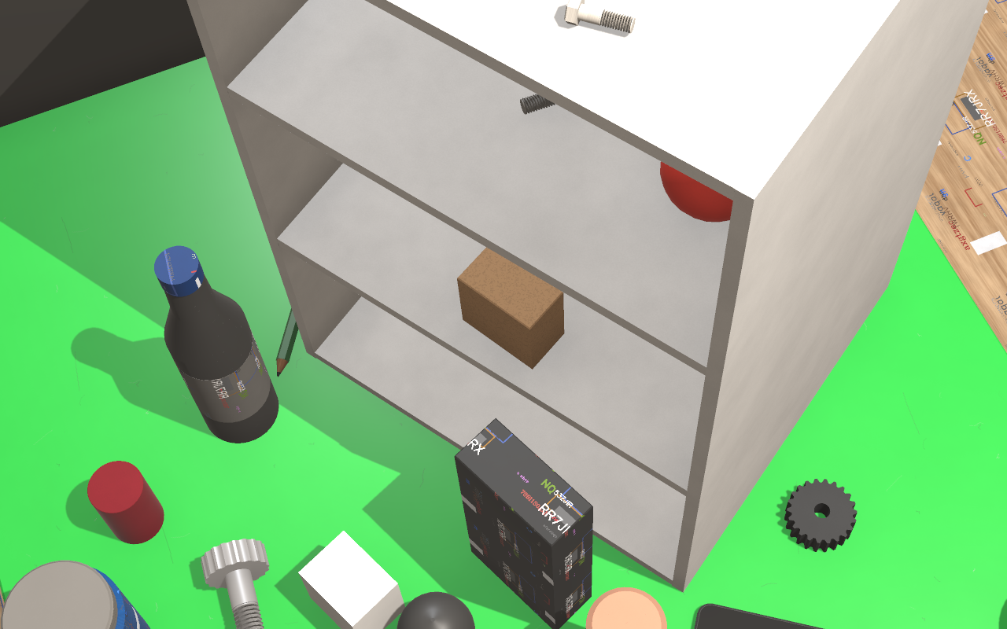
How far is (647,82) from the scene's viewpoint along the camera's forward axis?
0.726 meters

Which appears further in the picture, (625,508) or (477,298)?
(625,508)

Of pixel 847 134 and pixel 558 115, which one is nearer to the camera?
pixel 847 134

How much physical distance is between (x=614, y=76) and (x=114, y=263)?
28.20 inches

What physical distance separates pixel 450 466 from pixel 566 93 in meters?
0.557

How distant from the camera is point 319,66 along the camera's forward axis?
962mm

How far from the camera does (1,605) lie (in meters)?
2.074

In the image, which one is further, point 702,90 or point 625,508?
point 625,508

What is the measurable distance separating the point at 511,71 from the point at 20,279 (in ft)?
2.379

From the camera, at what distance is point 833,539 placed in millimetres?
1172

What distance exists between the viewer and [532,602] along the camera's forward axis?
1.157 m

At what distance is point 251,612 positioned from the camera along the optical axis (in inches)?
45.34

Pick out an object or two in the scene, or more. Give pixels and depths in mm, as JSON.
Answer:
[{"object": "bolt", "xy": [597, 16], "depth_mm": 734}]

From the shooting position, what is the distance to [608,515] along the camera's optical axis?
3.927 feet

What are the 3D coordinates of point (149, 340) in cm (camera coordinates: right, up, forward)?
(-29.1, -2.1, 129.6)

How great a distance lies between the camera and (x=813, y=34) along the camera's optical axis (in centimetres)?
73.5

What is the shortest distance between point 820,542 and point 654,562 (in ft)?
0.406

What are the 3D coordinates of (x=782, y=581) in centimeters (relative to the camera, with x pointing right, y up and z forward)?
(20.8, -19.9, 117.7)
